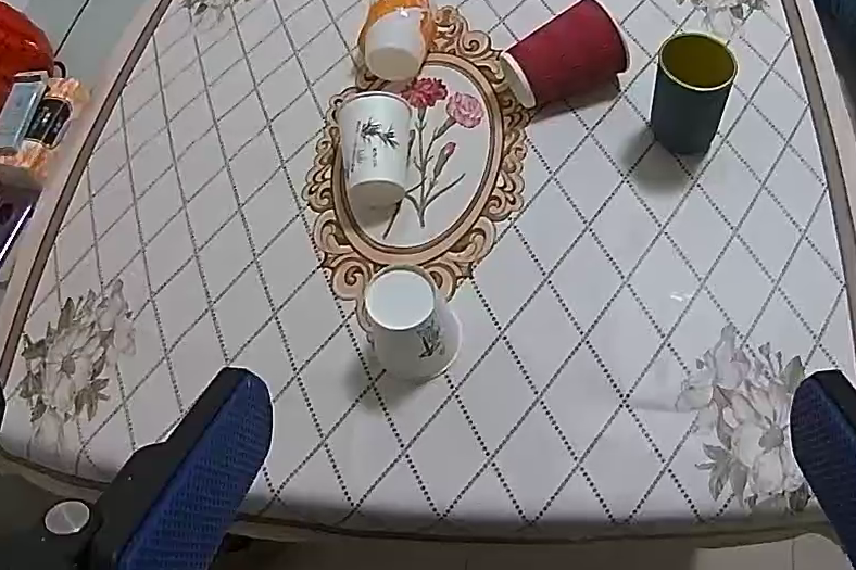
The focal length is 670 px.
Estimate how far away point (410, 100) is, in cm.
71.9
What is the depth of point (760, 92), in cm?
71.4
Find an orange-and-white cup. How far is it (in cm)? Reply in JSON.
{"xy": [395, 33], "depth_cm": 68.7}
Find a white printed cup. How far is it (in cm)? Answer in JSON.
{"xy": [372, 149], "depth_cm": 60.6}
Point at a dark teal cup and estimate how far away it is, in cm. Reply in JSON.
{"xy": [692, 92], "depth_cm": 58.0}
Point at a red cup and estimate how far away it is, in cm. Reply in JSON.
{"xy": [569, 51], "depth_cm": 65.9}
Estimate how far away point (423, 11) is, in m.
0.71
